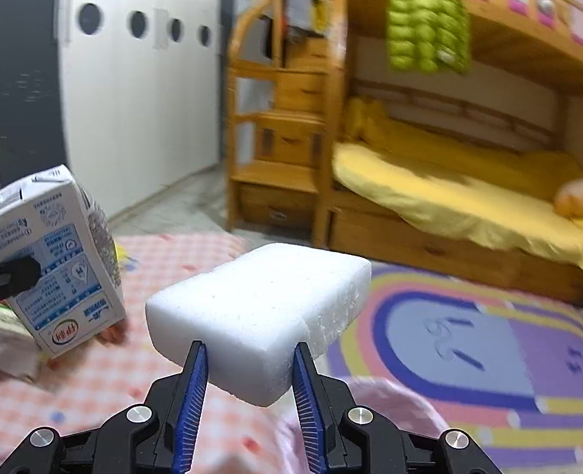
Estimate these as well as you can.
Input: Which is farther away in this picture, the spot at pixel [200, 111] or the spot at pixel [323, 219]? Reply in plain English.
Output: Of the spot at pixel [200, 111] and the spot at pixel [323, 219], the camera is farther from the spot at pixel [200, 111].
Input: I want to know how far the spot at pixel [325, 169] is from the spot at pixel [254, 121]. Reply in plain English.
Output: The 3D distance between the spot at pixel [325, 169] and the spot at pixel [254, 121] comes to 0.57m.
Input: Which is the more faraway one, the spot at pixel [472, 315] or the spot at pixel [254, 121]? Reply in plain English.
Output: In terms of distance to the camera, between the spot at pixel [472, 315] and the spot at pixel [254, 121] the larger belongs to the spot at pixel [254, 121].
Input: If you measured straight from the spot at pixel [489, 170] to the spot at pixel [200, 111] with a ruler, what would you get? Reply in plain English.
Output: A string stretched from the spot at pixel [489, 170] to the spot at pixel [200, 111] would measure 2.09m.
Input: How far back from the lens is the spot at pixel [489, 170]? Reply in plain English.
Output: The spot at pixel [489, 170] is at a depth of 1.96m.
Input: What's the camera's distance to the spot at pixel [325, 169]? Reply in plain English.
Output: The camera is separated from the spot at pixel [325, 169] by 1.37m.
